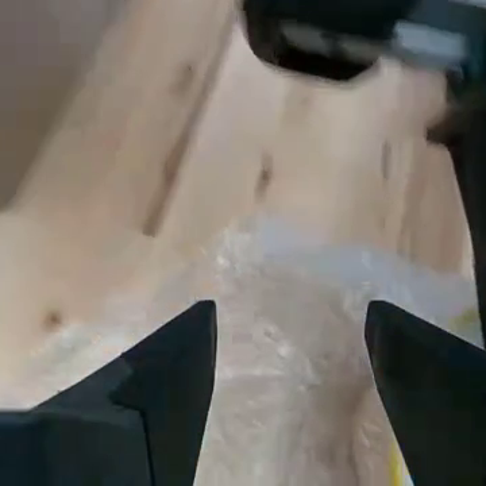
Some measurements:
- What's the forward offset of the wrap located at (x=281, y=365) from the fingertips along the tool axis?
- 3.9 in in the pointing direction.
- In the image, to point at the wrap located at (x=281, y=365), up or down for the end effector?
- Move the hand down.
